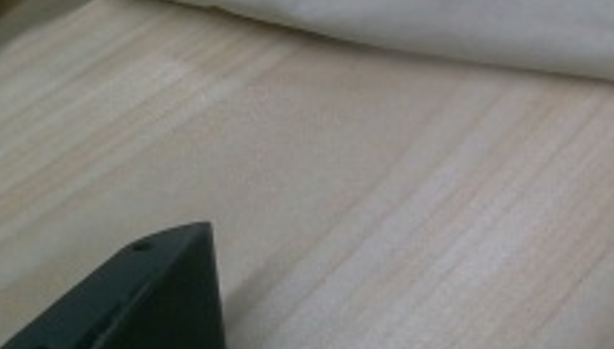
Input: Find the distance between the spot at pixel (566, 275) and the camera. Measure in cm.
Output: 10.1 centimeters
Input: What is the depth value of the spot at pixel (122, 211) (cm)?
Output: 12.2 centimeters
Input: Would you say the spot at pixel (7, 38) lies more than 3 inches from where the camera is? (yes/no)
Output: Yes
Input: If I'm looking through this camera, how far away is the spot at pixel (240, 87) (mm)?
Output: 133 millimeters
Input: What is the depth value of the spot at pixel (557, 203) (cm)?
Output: 10.8 centimeters
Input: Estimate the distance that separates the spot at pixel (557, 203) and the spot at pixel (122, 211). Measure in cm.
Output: 8.0 centimeters
